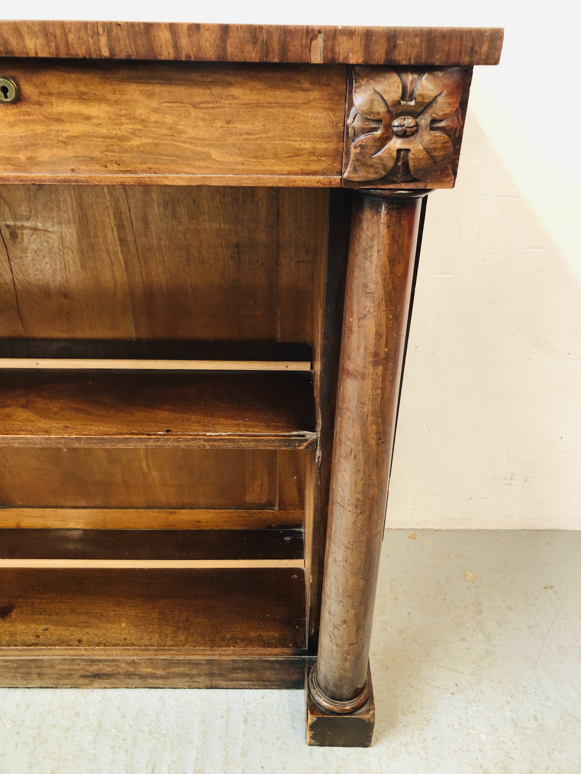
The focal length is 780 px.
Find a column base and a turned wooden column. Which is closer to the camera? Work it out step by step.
Column base: pixel (339, 723), depth ~ 118.0 cm
Turned wooden column: pixel (364, 437), depth ~ 96.0 cm
Comparison: 96.0 < 118.0
Answer: turned wooden column
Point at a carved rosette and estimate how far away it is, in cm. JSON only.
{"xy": [405, 127], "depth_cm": 77.8}
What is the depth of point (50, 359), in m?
1.278
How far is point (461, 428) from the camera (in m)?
1.553
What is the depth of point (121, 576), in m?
1.386
